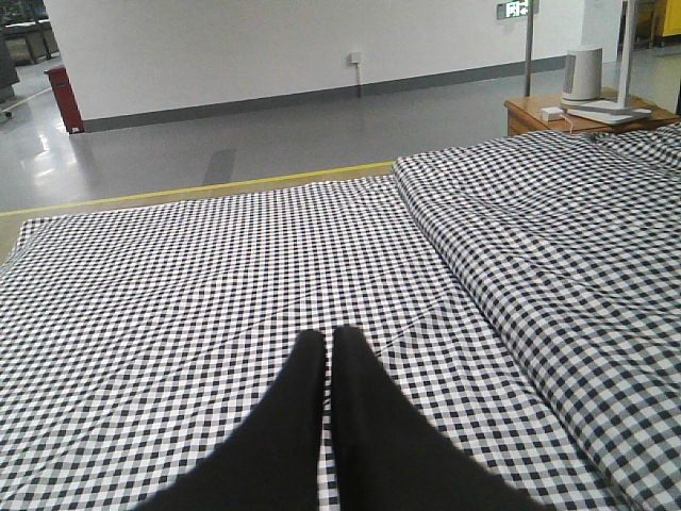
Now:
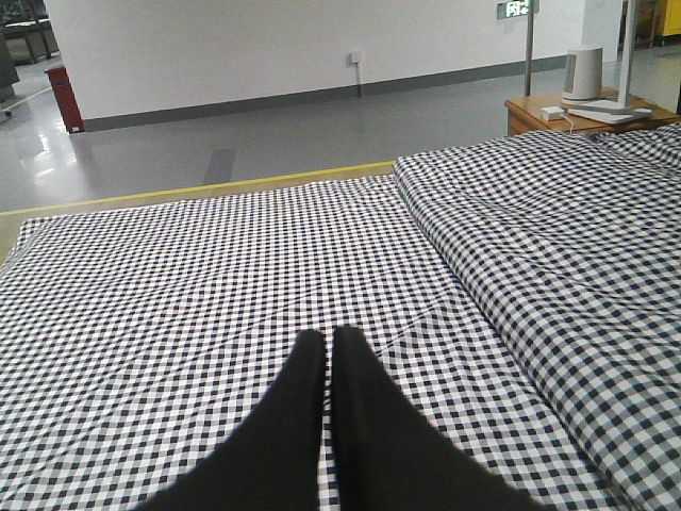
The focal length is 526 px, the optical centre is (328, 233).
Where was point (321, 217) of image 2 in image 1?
[321, 218]
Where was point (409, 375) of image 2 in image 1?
[408, 375]
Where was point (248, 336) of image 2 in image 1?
[248, 337]
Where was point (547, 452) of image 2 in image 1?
[546, 452]
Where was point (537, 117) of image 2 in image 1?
[537, 118]
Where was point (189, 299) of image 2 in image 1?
[189, 299]
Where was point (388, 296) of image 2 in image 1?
[388, 296]
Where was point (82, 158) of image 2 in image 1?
[82, 158]
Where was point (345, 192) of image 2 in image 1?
[345, 192]
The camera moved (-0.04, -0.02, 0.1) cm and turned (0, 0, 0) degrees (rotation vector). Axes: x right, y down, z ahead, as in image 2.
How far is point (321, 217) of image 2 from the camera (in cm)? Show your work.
Same point in image 1: (321, 218)
Lens distortion: small
With the camera's turn undone = (321, 218) rotated by (0, 0, 0) degrees = (321, 218)
Parallax in y = 218 - 217 = 1 px, too small to triangulate
Depth by eye ~ 126.3 cm
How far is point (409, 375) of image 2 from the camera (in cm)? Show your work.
Same point in image 1: (408, 375)
Lens distortion: small
With the camera's turn undone = (408, 375) rotated by (0, 0, 0) degrees = (408, 375)
Parallax in x = 408 - 409 = -1 px, too small to triangulate
Depth by eye ~ 75.1 cm
